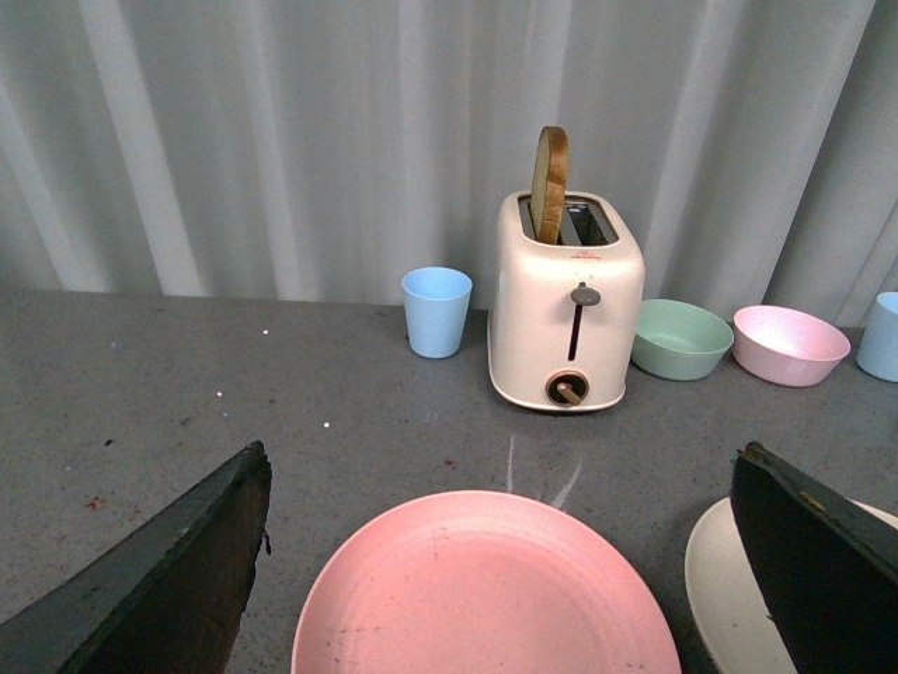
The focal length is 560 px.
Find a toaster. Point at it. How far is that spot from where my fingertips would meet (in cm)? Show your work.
Where the fingertips would meet: pixel (497, 463), depth ≈ 10.2 cm
Toaster: pixel (564, 302), depth ≈ 48.4 cm
Ahead = object depth - fingertip depth = 48.4 - 10.2 = 38.2 cm
Right of the fingertips ≈ 9.2 cm
Down from the fingertips ≈ -5.8 cm
Total distance = √(ahead² + right² + down²) = √(38.2² + 9.2² + (-5.8)²) = 39.7 cm
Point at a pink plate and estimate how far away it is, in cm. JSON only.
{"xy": [483, 591], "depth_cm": 39.2}
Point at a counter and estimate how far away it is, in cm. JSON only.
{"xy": [211, 379], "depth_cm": 59.3}
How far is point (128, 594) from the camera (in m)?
0.063
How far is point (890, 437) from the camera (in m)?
0.551
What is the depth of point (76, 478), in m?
0.467
